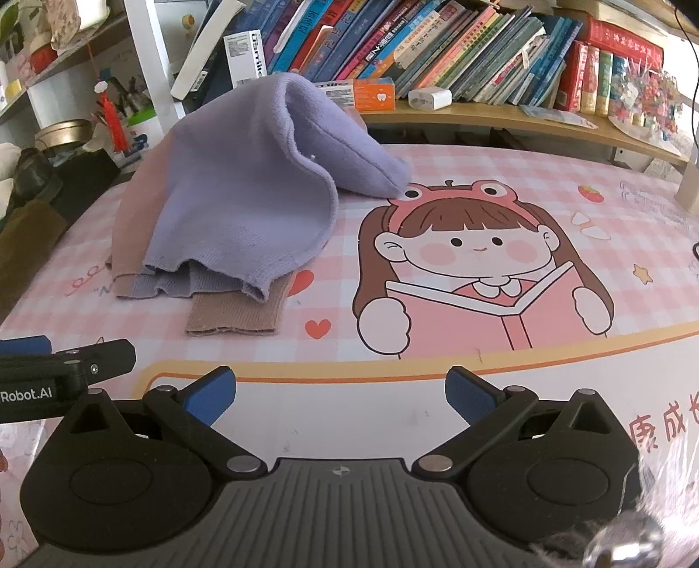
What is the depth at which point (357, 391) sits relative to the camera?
6.84 inches

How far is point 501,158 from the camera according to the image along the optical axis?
14.01 inches

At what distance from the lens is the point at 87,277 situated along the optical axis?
0.934 ft

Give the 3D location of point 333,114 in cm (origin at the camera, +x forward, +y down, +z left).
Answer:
(23.9, -14.3, 0.4)

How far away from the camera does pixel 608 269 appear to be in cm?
20.8

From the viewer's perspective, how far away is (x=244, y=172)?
0.894ft

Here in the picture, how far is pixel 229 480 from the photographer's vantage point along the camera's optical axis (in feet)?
0.167

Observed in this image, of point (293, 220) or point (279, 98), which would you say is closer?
point (279, 98)

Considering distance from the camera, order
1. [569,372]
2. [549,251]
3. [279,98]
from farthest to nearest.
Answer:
[549,251]
[279,98]
[569,372]

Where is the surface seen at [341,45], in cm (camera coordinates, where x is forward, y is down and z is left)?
(37.9, -35.7, -0.5)

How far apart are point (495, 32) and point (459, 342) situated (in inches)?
18.38

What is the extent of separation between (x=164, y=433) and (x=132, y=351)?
0.347 ft

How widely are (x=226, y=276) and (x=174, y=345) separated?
2.55 inches

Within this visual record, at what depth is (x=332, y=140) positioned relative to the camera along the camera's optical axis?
24.9 centimetres

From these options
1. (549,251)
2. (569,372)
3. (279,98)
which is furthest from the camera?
(549,251)

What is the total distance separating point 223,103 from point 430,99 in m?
0.279

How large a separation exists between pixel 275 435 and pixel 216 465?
0.382ft

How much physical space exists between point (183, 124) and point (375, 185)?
21.3cm

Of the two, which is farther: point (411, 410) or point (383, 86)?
point (383, 86)

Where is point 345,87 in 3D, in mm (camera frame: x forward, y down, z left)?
(382, -275, -9)

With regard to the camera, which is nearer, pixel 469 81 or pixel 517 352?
pixel 517 352

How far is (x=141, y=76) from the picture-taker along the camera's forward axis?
19.77 inches

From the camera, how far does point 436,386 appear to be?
0.169 m
